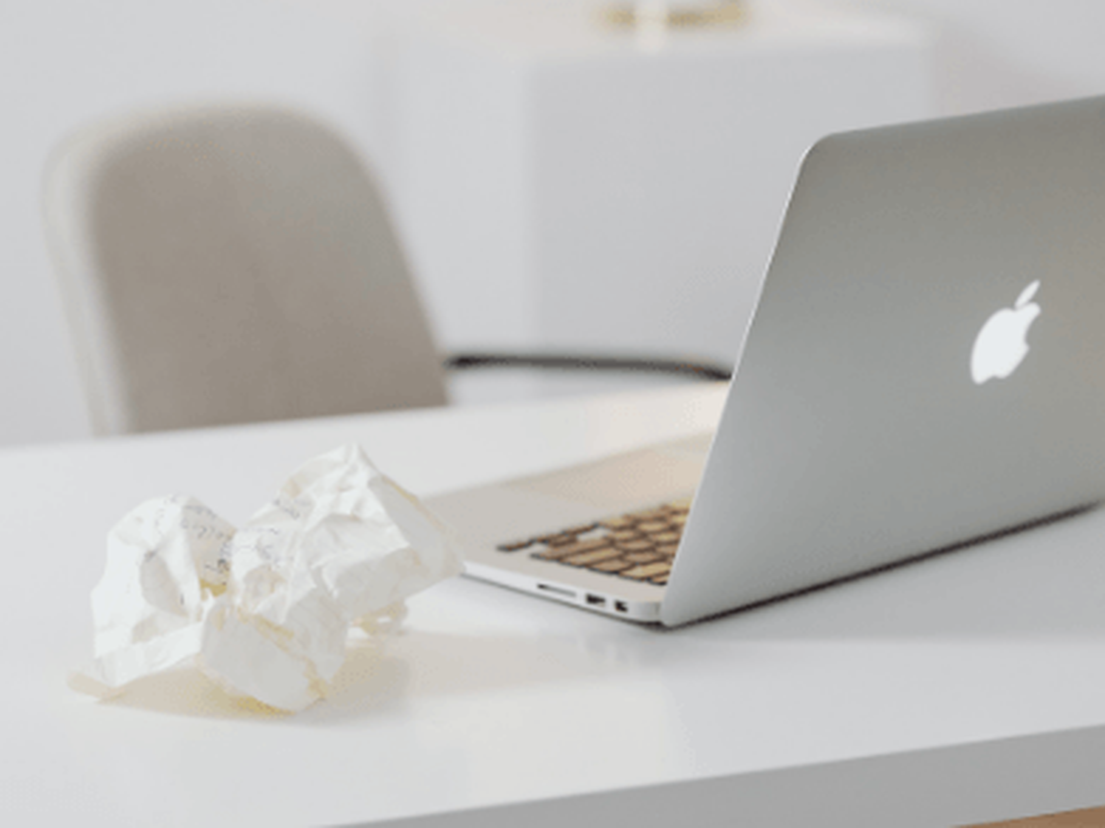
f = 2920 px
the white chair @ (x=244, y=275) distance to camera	193.6 cm
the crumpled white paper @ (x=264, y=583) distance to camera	117.9 cm
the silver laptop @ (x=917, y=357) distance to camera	125.5 cm
